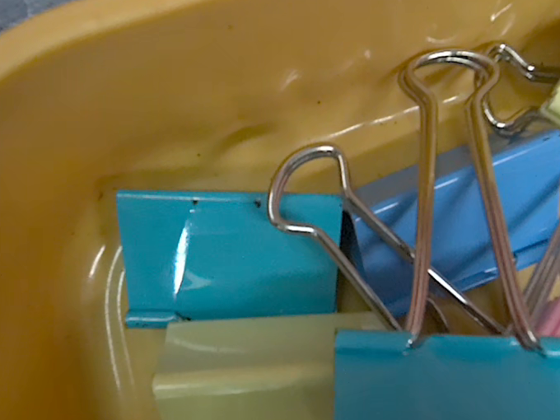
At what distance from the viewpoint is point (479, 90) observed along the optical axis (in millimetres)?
137

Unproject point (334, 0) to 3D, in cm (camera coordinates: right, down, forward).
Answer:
(1.0, -3.4, 9.8)

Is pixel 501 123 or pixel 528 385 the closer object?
pixel 528 385

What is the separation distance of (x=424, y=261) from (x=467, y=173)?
0.074 feet

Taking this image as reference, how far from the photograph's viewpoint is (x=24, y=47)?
0.086 m

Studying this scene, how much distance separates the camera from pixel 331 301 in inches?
5.03

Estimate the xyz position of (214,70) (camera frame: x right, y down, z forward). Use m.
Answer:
(-0.013, -0.025, 0.108)

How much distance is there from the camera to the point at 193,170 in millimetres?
148

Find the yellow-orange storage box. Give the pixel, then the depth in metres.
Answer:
(14, 93), 0.091 metres

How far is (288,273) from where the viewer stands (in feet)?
0.415

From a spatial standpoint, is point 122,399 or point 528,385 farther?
point 122,399

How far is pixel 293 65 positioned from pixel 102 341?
0.083 m

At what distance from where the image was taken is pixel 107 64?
0.314 ft

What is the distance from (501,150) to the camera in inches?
5.02

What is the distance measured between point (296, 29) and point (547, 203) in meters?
0.072

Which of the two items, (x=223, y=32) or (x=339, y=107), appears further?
(x=339, y=107)

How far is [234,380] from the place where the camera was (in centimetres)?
10.9

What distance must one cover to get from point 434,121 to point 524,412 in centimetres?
6.5
